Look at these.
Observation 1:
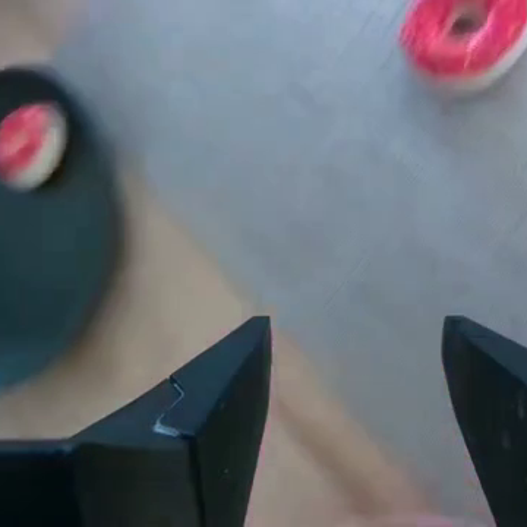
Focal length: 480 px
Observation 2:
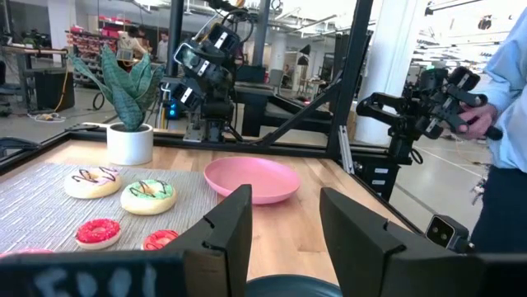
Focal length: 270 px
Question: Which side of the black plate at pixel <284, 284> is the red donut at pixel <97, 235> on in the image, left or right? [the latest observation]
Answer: Left.

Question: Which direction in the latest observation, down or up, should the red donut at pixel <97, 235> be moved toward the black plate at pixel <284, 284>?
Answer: Down.

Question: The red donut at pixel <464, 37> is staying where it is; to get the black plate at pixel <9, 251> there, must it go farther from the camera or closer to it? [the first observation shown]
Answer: Closer.

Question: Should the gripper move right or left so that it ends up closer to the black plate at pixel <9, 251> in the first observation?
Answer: Left.

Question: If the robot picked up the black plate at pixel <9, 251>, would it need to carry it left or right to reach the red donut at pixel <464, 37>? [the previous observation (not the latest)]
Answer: Right.

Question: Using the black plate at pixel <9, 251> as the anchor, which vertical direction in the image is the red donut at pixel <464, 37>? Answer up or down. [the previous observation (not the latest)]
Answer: Up.

